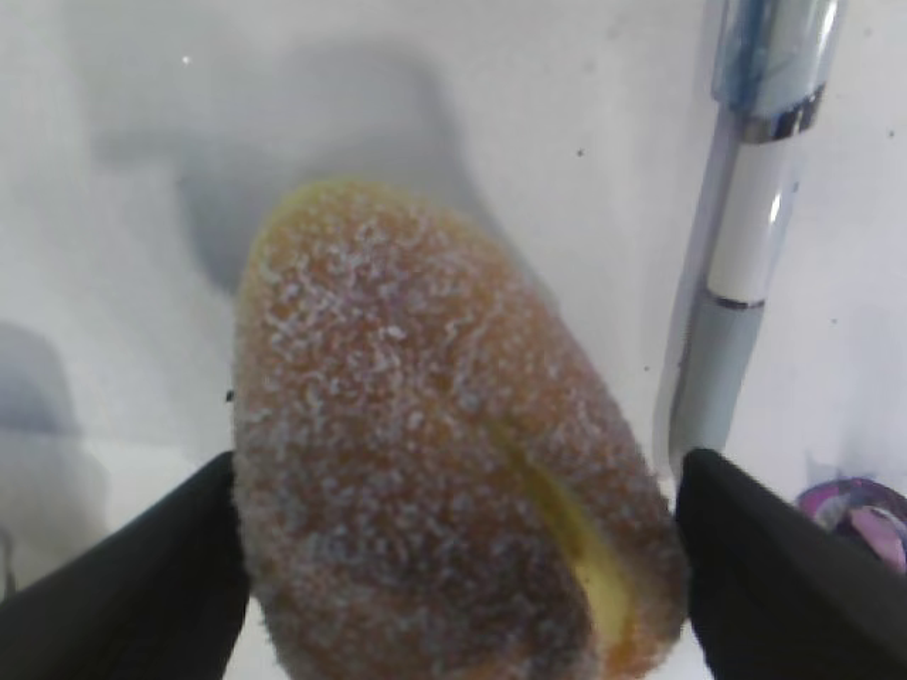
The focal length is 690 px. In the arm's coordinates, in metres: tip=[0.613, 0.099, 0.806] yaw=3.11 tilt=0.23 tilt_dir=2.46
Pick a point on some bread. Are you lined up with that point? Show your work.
Bread: at (455, 516)
Spot straight below the gripper: (442, 408)
Gap right in the image ≈ -0.007 m
Gap up in the image ≈ 0.025 m, after correcting for the viewing angle (in raw pixels, the point is below the landing spot)
Image right, in the arm's axes = (cos(yaw), sin(yaw)) = (cos(3.11), sin(3.11)) = (-1.000, 0.032)
Image up, in the arm's axes = (-sin(yaw), cos(yaw)) = (-0.032, -1.000)
Move = gap right × image right + gap up × image up = -0.007 × (-1.000, 0.032) + 0.025 × (-0.032, -1.000) = (0.006, -0.025) m
New position = tip + move = (0.613, 0.099) + (0.006, -0.025) = (0.619, 0.074) m
Distance to move = √(0.006² + (-0.025)²) = 0.026 m
Lined up (within 0.02 m)? 0.026 ≥ 0.02, so no
